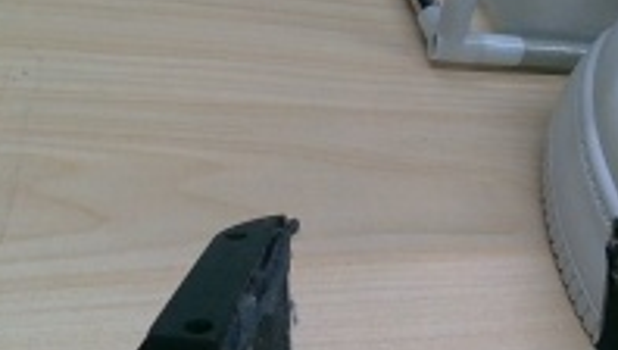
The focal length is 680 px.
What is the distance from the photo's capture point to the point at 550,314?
0.561 feet

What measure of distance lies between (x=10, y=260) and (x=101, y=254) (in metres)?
0.02

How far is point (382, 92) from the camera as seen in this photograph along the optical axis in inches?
9.62

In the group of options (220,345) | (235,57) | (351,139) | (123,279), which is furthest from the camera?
(235,57)

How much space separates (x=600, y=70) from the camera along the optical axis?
0.20 metres

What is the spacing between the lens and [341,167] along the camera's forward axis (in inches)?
8.24

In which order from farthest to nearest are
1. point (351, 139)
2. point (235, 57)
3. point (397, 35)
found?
point (397, 35) → point (235, 57) → point (351, 139)

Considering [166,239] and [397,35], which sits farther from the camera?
[397,35]

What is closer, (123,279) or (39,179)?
(123,279)

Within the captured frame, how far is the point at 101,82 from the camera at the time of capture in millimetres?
231

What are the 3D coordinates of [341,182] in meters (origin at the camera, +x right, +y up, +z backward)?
(0.010, -0.003, -0.204)

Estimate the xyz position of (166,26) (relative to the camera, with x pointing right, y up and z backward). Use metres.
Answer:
(-0.051, 0.054, -0.263)

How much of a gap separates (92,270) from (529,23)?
0.686 ft

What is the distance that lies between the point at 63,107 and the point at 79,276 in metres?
0.07

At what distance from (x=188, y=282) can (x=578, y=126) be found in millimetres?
146

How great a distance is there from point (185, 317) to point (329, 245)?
0.11 meters

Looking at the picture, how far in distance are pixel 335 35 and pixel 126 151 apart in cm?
10.4

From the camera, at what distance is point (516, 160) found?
0.727 ft

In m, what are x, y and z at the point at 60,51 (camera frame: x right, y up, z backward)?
(-0.082, 0.040, -0.242)

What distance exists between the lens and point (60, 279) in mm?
167

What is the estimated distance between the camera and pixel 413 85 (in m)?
0.25

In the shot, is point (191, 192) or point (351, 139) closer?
point (191, 192)

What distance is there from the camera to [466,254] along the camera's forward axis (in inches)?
7.31
